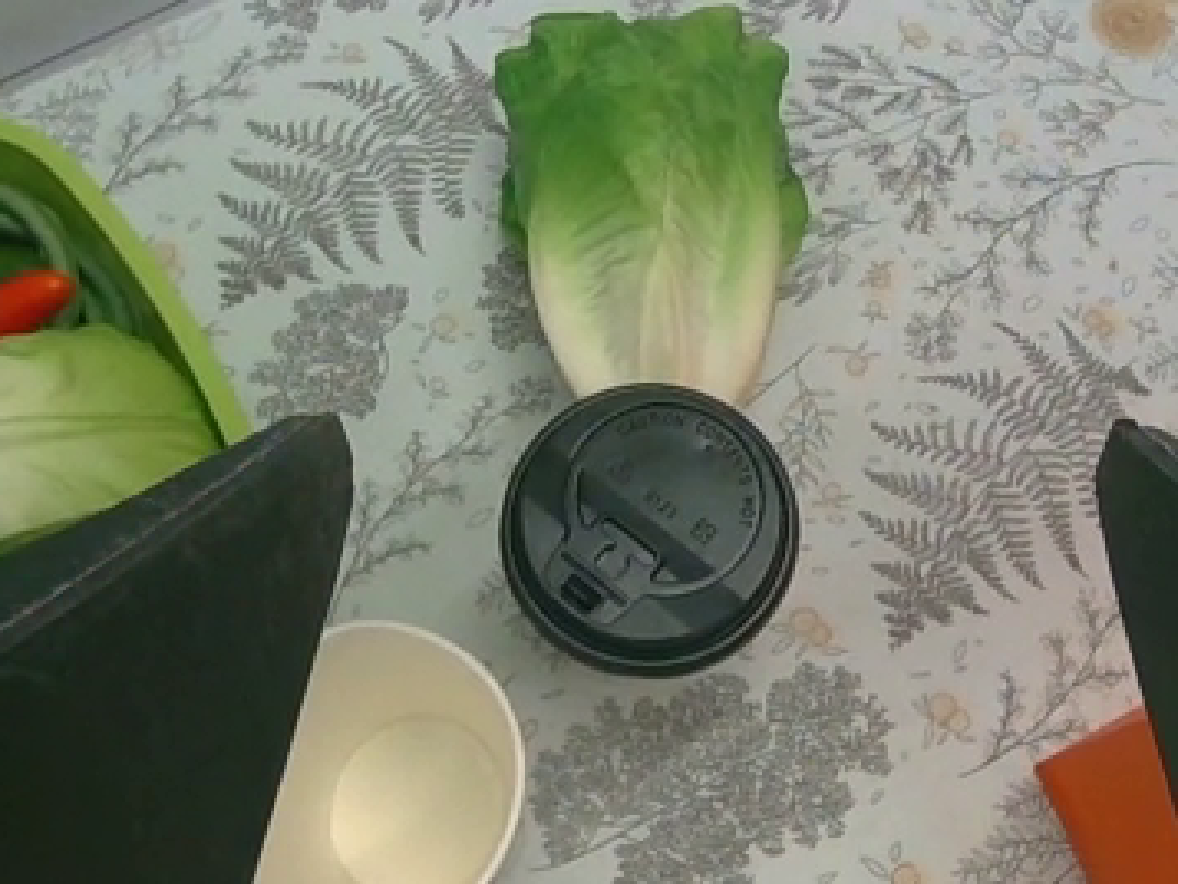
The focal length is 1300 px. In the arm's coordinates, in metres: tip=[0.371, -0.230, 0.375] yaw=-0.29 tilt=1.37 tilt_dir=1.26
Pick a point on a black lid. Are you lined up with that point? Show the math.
Black lid: at (648, 529)
Where the gripper would land if lowered vertically: (634, 810)
Gap right in the image ≈ -0.003 m
Gap up in the image ≈ 0.065 m
Image right, in the arm's axes = (cos(yaw), sin(yaw)) = (cos(-0.29), sin(-0.29)) = (0.958, -0.286)
Image up, in the arm's axes = (-sin(yaw), cos(yaw)) = (0.286, 0.958)
Move = gap right · image right + gap up · image up = -0.003 · (0.958, -0.286) + 0.065 · (0.286, 0.958) = (0.016, 0.063) m
Target = tip + move = (0.371, -0.230) + (0.016, 0.063) = (0.387, -0.167) m
Length of the move = √(0.016² + 0.063²) = 0.065 m
Lined up (within 0.02 m)? 0.065 ≥ 0.02, so no
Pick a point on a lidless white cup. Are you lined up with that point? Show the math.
Lidless white cup: at (407, 770)
Where the gripper would land if lowered vertically: (634, 810)
Gap right in the image ≈ -0.079 m
Gap up in the image ≈ 0.010 m
Image right, in the arm's axes = (cos(yaw), sin(yaw)) = (cos(-0.29), sin(-0.29)) = (0.958, -0.286)
Image up, in the arm's axes = (-sin(yaw), cos(yaw)) = (0.286, 0.958)
Move = gap right · image right + gap up · image up = -0.079 · (0.958, -0.286) + 0.010 · (0.286, 0.958) = (-0.073, 0.032) m
Target = tip + move = (0.371, -0.230) + (-0.073, 0.032) = (0.298, -0.198) m
Length of the move = √((-0.073)² + 0.032²) = 0.080 m
Lined up (within 0.02 m)? 0.080 ≥ 0.02, so no
